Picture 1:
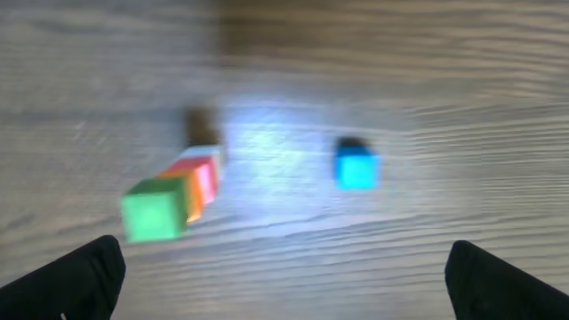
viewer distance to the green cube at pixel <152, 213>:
16.8 centimeters
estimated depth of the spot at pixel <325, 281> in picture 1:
30.1 centimeters
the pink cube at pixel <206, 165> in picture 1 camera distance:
22.5 centimeters
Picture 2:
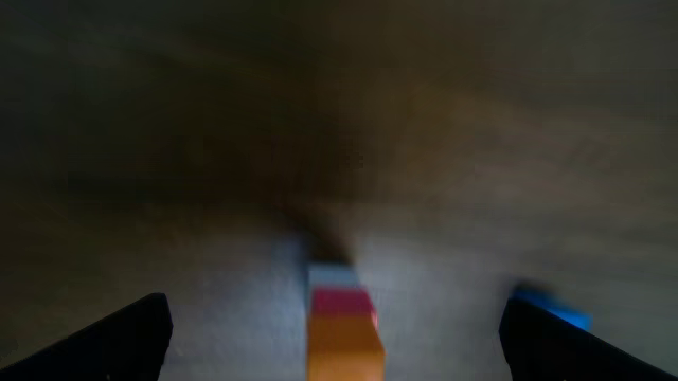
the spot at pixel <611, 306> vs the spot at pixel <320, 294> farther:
the spot at pixel <611, 306>
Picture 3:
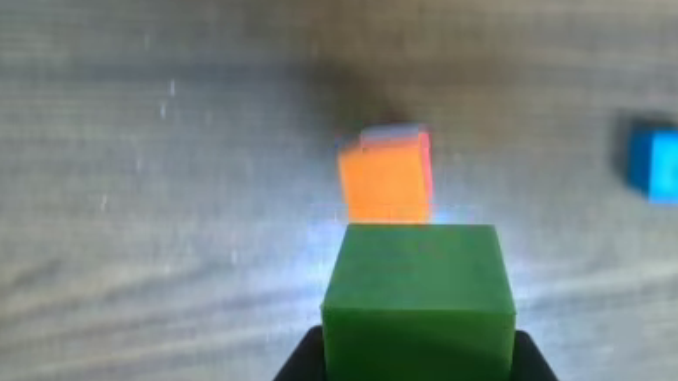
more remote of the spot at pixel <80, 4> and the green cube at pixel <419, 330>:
the spot at pixel <80, 4>
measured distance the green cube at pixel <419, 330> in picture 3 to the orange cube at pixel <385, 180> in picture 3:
11.7 centimeters
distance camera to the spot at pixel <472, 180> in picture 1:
27.1 centimeters
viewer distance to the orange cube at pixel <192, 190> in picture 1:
19.6 centimeters
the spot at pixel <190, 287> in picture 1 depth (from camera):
30.6 centimeters
